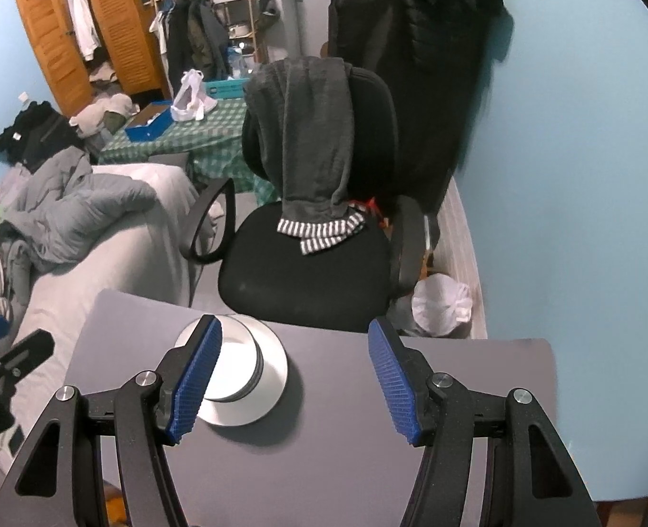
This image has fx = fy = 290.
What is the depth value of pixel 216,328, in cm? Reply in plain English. The camera is separated from pixel 216,328 by 10.8cm.
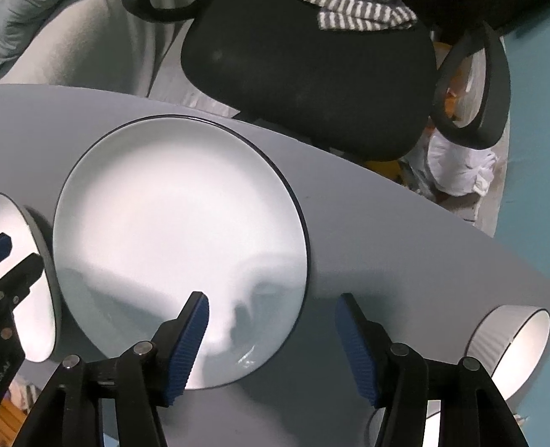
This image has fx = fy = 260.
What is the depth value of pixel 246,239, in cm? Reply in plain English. The camera is separated from pixel 246,239 by 15.5cm.
